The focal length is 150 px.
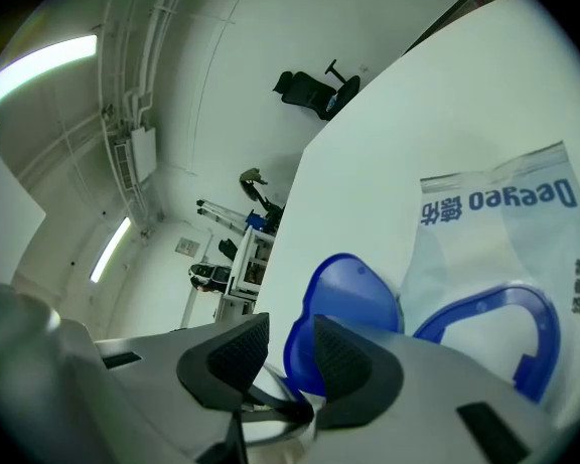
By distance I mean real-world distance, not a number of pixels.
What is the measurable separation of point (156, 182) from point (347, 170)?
158.14 inches

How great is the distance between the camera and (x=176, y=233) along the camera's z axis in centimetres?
320.1

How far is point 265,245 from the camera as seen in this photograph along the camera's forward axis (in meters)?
3.335

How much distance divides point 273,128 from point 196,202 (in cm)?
213.5

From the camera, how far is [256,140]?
2088 mm

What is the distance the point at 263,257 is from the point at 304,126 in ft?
8.215

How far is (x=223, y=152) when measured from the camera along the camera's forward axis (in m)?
2.241

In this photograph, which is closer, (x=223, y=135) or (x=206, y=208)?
(x=223, y=135)

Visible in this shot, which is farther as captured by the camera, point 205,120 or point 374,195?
point 205,120

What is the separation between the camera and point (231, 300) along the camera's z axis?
280.5 centimetres

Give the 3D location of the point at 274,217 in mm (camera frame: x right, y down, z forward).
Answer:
(-239, -216, 2304)

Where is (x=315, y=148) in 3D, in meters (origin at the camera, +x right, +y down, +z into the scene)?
(0.075, -0.246, 0.413)

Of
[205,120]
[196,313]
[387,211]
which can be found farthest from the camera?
[196,313]

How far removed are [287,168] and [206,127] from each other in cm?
143.8

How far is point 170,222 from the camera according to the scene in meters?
3.234

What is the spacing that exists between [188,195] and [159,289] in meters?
2.095

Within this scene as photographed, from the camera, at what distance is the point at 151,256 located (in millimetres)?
2665

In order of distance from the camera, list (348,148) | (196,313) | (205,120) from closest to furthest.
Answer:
(348,148), (205,120), (196,313)

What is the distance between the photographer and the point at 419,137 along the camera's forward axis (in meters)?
0.126

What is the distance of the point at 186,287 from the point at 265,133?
10.708ft

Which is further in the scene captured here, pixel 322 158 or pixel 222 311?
pixel 222 311

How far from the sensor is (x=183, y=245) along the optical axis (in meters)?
3.158

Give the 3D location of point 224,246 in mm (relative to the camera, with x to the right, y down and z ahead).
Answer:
(-1220, 255, 2671)
